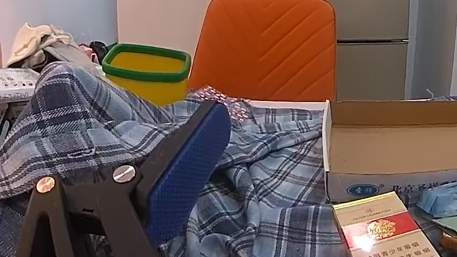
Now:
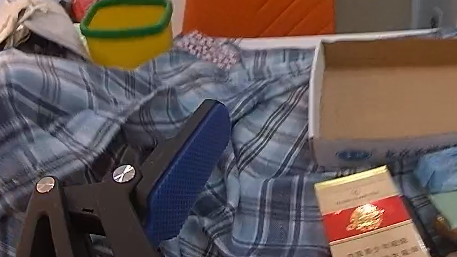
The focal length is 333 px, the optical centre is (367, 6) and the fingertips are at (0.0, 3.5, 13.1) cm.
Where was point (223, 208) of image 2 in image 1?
[243, 229]
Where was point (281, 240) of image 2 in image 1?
out of view
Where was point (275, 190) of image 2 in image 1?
[292, 217]
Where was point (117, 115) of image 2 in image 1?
[161, 128]
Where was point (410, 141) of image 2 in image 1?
[415, 176]
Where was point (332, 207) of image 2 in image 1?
[348, 222]
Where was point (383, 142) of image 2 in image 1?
[391, 177]
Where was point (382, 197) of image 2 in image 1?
[393, 214]
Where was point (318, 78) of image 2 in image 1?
[327, 129]
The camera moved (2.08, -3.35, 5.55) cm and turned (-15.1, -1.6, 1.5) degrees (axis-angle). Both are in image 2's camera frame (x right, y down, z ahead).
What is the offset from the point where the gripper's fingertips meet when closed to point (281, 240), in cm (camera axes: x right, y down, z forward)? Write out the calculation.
Same point in image 1: out of view, so can't triangulate
Estimated depth ≈ 20.1 cm
Right of the camera ≈ -6.6 cm
Down from the camera ≈ 17.8 cm
From the fingertips = (right, down, depth) - fingertips = (-6.6, 17.8, 20.1) - (0.0, 3.5, 13.1) = (-6.6, 14.3, 7.0) cm
Between the fingers? no
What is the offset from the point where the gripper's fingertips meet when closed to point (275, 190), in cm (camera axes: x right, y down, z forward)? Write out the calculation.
Same point in image 1: (292, 217)
Lens distortion: too large to triangulate
Estimated depth ≈ 23.6 cm
Right of the camera ≈ -7.6 cm
Down from the camera ≈ 15.1 cm
From the fingertips = (right, down, depth) - fingertips = (-7.6, 15.1, 23.6) - (0.0, 3.5, 13.1) = (-7.6, 11.6, 10.5) cm
Between the fingers? no
